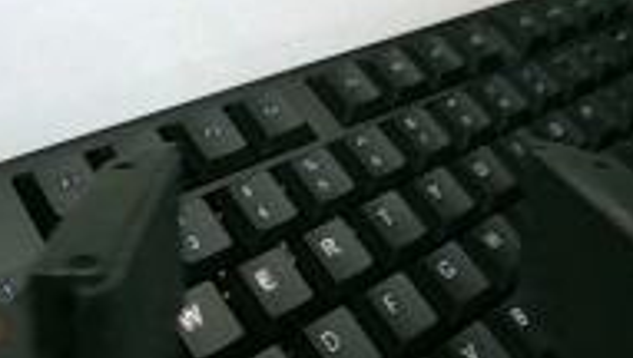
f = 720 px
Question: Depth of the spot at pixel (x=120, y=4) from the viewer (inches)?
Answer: Roughly 9.0 inches

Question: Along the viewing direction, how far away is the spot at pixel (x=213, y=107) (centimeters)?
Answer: Roughly 18.3 centimeters

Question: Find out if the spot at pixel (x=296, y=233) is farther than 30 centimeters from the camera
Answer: No

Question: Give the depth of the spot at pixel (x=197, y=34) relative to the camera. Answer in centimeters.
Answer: Roughly 23.2 centimeters

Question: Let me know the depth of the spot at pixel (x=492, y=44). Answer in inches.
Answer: Roughly 9.4 inches

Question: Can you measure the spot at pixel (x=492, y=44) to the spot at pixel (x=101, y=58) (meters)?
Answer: Roughly 0.126 meters

